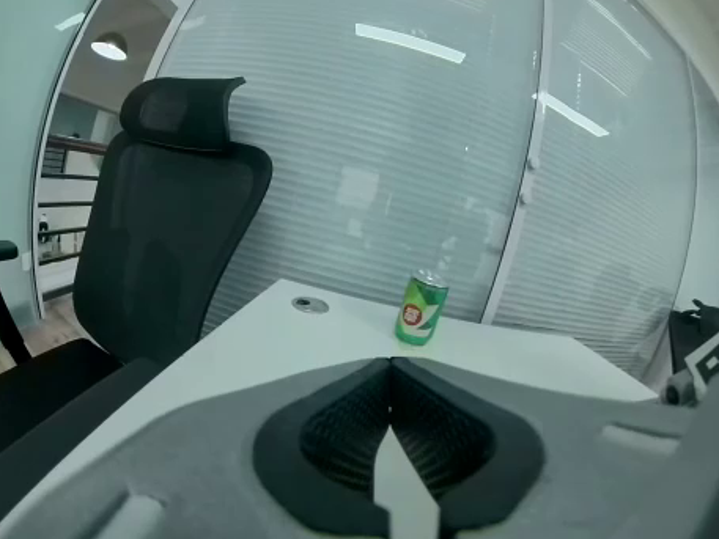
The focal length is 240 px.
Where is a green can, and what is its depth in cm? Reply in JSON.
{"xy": [425, 299], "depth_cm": 34.9}
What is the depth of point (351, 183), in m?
0.54
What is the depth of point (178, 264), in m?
0.35
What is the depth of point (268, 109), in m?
0.49
